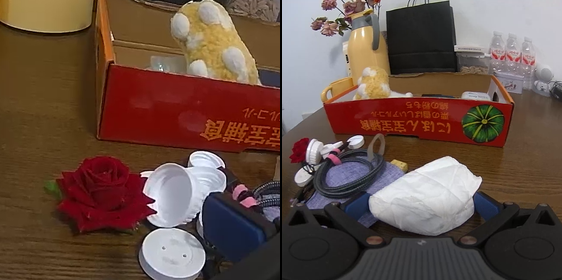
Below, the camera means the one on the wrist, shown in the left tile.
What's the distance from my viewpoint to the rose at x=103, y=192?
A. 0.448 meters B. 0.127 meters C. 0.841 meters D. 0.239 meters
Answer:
D. 0.239 meters
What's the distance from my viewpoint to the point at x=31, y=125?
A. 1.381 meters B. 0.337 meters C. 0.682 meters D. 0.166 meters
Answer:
B. 0.337 meters
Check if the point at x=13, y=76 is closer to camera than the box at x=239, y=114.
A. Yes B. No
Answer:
B. No
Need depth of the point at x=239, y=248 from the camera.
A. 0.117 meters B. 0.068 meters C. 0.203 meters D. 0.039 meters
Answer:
A. 0.117 meters
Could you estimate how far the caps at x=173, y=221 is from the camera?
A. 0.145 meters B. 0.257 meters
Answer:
B. 0.257 meters
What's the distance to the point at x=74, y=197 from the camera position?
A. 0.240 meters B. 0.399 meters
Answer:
A. 0.240 meters
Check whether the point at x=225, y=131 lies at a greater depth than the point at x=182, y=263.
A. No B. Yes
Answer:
B. Yes
